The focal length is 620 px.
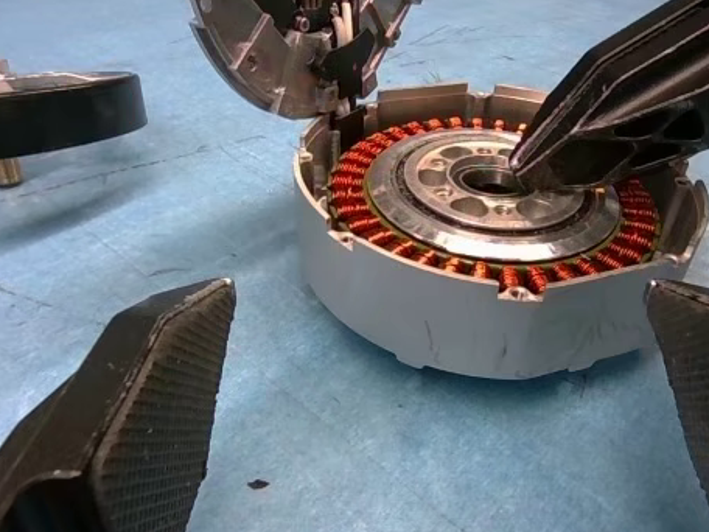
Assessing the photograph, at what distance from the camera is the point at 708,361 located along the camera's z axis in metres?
0.08

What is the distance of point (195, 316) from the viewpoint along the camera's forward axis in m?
0.09

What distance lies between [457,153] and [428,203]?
0.03 meters

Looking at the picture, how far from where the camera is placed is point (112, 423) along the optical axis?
6.6 cm

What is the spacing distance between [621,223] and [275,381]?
8.5 cm

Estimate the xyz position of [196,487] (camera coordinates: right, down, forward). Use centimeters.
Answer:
(-2.4, 3.3, 9.3)

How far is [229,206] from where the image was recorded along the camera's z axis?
18.6cm

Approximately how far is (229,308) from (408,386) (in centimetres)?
4.5

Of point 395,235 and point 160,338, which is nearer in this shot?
point 160,338

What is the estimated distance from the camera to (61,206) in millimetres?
182

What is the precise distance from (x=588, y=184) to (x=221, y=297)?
0.280 feet

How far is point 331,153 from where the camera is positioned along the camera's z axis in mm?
166

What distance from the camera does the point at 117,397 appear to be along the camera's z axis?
0.07 metres

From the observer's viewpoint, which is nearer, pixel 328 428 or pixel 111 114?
pixel 328 428

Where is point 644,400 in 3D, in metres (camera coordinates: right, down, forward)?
(0.062, 0.029, 0.129)

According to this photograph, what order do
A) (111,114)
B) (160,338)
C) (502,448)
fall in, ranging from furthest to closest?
(111,114) > (502,448) > (160,338)

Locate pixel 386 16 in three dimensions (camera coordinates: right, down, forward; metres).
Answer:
(0.009, -0.070, 0.167)

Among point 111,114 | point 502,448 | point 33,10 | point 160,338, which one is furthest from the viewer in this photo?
point 33,10

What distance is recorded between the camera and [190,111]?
0.776ft

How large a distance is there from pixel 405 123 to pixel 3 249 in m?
0.11

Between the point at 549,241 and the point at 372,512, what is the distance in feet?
0.21

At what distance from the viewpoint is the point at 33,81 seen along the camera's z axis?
0.588ft
